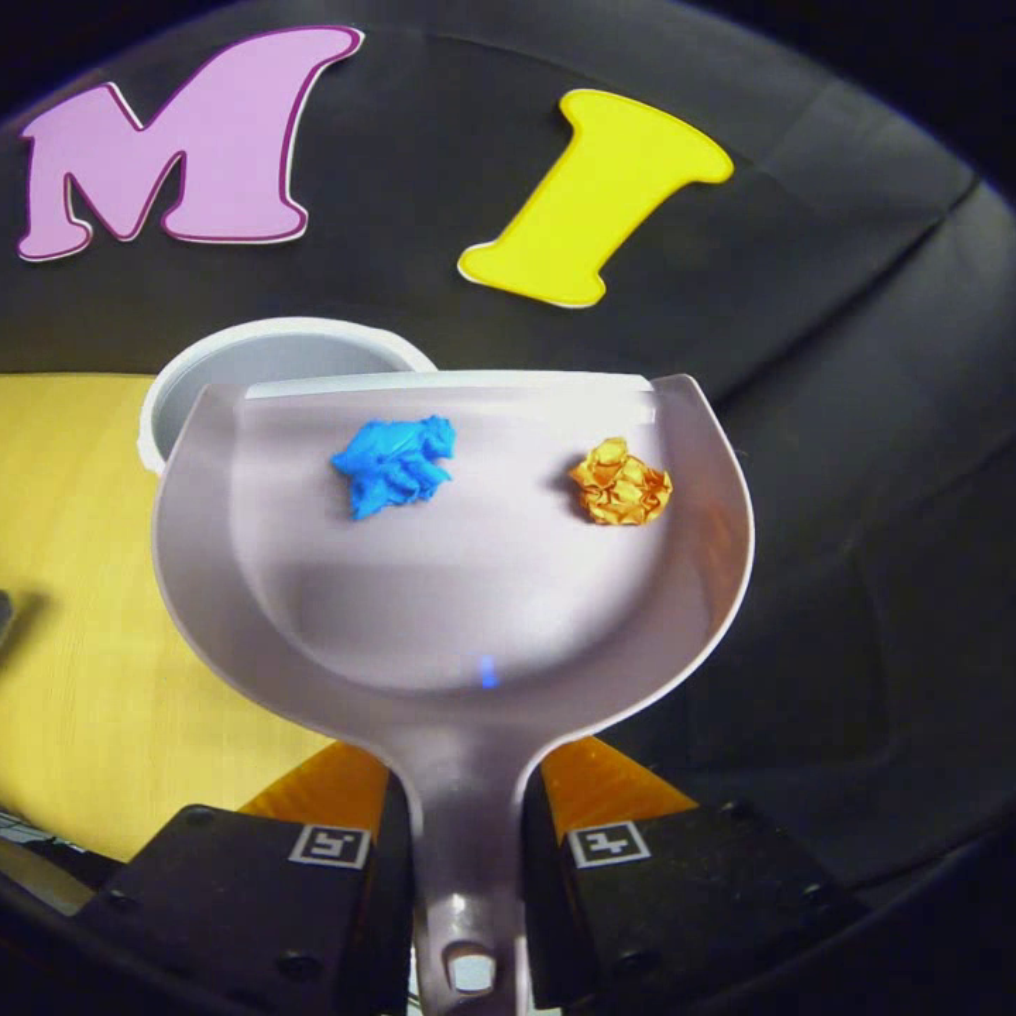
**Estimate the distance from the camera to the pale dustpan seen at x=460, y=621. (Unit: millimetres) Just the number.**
167

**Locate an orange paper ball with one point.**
x=621, y=481

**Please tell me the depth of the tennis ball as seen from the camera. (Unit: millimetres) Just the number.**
not in frame

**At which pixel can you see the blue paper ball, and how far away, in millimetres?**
x=392, y=463, 176 mm

